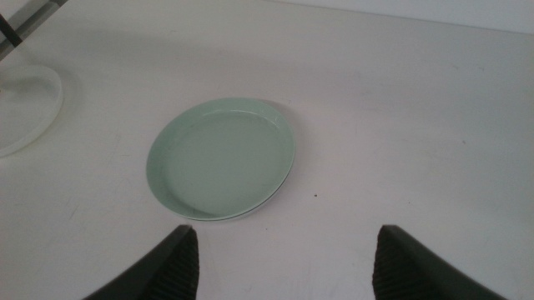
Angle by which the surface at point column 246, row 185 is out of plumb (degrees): 88°
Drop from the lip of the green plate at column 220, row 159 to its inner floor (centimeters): 1.6 cm
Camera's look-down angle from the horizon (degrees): 54°
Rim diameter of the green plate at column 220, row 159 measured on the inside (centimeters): 17.7 cm
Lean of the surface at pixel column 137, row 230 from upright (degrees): 90°
